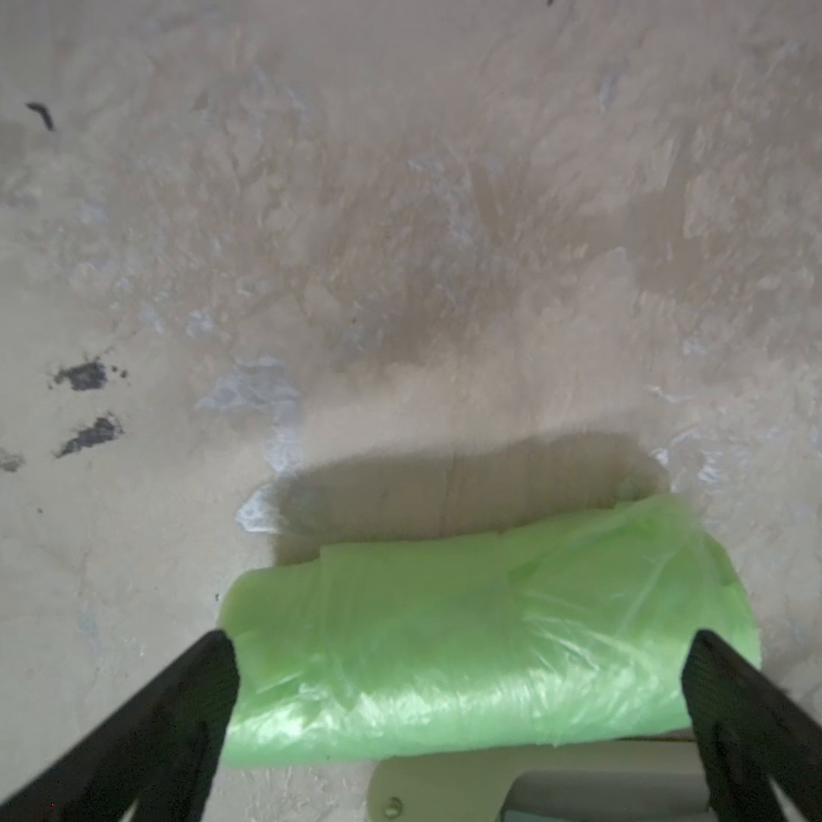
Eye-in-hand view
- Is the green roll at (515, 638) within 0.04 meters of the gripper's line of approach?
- Yes.
